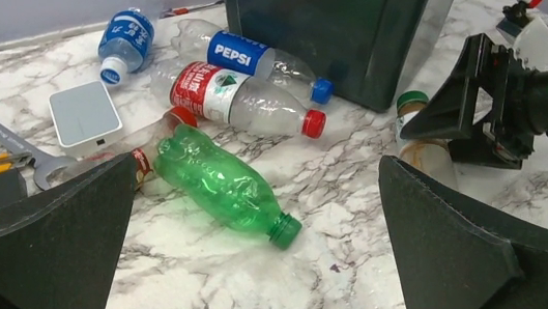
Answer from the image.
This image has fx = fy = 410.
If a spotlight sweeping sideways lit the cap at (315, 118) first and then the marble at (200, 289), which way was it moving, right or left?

left

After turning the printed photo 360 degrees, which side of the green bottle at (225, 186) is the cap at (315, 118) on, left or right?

right

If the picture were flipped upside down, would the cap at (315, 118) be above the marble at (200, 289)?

no

